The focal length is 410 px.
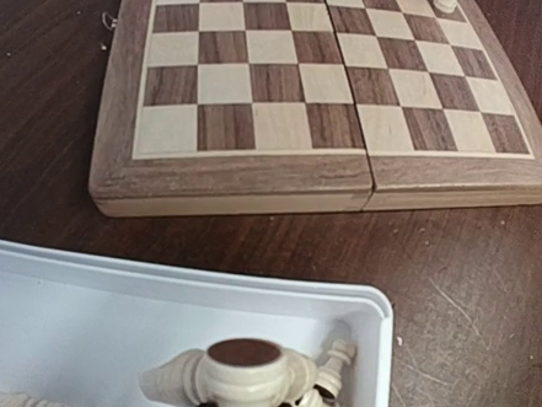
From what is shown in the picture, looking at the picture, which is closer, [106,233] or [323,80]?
[106,233]

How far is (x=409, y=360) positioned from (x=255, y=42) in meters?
0.202

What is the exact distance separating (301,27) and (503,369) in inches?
9.47

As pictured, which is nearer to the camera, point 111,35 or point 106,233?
point 106,233

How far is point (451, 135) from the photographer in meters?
0.228

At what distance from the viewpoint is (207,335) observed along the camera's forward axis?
0.186 meters

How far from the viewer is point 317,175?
0.206 m

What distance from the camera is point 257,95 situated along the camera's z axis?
8.83 inches

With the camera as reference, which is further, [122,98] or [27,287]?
[122,98]

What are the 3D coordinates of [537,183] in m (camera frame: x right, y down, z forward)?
(0.167, -0.013, 0.223)

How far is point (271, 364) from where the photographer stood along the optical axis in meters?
0.072

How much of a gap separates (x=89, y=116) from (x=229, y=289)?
0.495 feet

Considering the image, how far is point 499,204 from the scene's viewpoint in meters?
0.239

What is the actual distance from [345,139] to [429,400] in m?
0.143

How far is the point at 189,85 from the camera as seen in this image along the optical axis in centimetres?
22.3

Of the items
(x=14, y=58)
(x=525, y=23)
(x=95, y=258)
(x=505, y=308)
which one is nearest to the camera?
(x=95, y=258)

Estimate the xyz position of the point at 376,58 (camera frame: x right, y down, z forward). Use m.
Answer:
(0.068, -0.092, 0.248)

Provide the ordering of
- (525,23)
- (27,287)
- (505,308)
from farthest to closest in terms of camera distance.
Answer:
(525,23)
(505,308)
(27,287)

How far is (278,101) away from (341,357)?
0.448 ft

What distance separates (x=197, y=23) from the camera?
247 millimetres

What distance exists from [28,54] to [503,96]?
0.342m

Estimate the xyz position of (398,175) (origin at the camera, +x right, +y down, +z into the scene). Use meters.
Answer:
(0.067, -0.015, 0.211)

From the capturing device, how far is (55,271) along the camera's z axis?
6.58 inches
